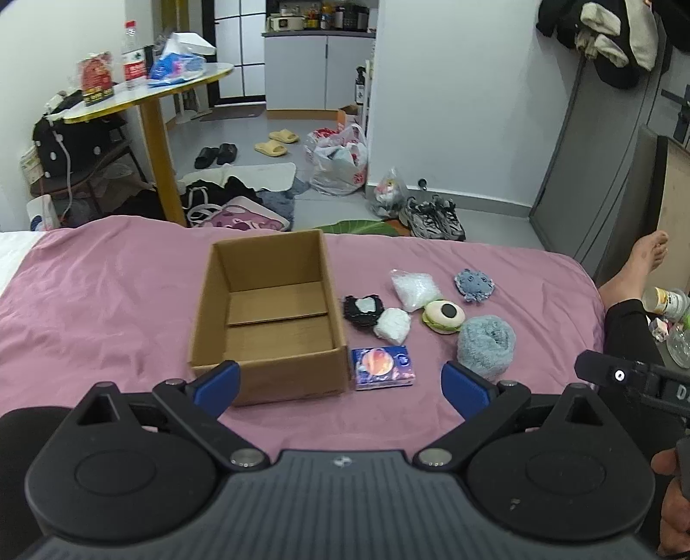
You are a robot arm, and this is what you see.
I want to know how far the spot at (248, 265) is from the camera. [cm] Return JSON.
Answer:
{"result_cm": 43.5}
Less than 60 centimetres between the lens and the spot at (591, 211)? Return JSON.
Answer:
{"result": false}
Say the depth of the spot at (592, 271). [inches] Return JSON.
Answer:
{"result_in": 39.5}
